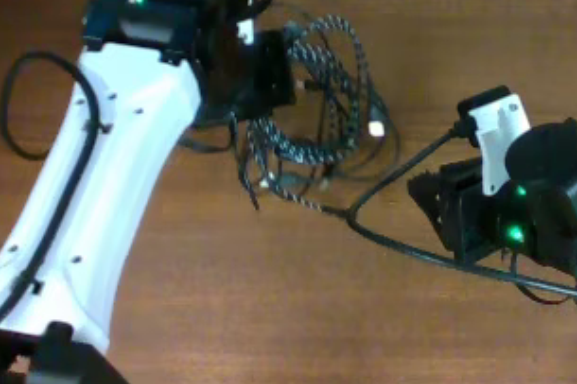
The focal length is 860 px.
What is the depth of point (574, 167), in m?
0.561
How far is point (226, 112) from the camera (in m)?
0.703
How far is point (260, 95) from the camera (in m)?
0.704
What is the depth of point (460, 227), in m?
0.670
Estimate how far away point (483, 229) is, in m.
0.687
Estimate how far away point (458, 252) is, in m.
0.681
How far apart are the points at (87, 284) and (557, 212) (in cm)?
30.3
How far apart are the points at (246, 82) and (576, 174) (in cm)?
26.5
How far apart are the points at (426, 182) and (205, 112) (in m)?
0.192
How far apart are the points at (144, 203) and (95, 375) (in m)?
0.113
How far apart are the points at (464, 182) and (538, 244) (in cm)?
8.4
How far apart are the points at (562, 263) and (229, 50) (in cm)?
28.1
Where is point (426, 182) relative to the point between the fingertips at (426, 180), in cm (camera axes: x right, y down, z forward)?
-0.1, -0.2, -4.4
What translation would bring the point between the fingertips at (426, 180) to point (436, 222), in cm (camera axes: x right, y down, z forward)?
0.7, 3.1, -4.7
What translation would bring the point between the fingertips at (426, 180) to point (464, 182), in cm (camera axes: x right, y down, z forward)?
2.8, -0.5, -8.2
